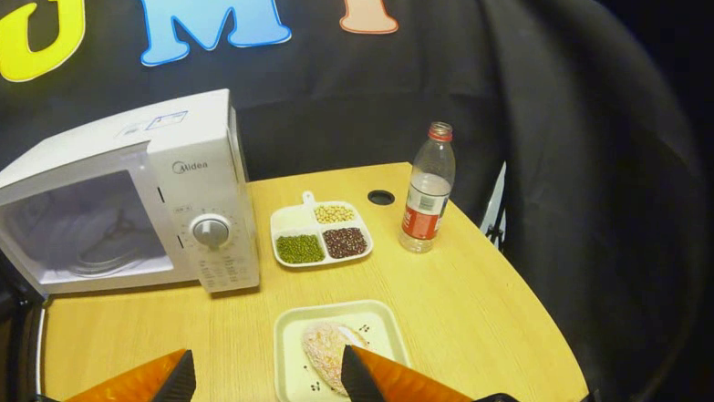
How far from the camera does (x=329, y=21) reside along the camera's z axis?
565 millimetres

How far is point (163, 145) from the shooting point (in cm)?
21.8

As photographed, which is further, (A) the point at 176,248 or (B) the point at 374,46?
(B) the point at 374,46

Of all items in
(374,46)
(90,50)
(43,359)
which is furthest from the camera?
(374,46)

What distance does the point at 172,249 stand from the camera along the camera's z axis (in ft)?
1.016

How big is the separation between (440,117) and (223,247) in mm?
696

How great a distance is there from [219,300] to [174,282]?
0.248 ft

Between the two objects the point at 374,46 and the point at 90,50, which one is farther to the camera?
the point at 374,46

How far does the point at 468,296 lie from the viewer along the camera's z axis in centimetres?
40.0

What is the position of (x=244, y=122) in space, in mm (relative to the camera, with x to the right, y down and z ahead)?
(-244, -210, 609)

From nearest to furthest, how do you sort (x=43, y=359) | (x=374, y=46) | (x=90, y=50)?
(x=43, y=359) < (x=90, y=50) < (x=374, y=46)

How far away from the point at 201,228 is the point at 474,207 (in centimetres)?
87.6

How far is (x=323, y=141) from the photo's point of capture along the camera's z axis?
70.3 centimetres

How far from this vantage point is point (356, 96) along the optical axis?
67.7cm

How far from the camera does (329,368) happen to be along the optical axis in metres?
0.276

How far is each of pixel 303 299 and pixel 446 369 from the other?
228mm

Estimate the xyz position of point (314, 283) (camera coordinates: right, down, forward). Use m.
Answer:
(-0.059, 0.135, 0.405)

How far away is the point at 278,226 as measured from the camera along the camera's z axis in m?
0.490

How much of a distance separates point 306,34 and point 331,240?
1.706 ft

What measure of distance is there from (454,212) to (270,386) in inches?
19.07

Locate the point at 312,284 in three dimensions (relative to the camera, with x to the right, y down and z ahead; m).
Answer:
(-0.061, 0.138, 0.403)

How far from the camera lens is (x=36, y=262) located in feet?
0.789

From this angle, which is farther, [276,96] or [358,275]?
[276,96]
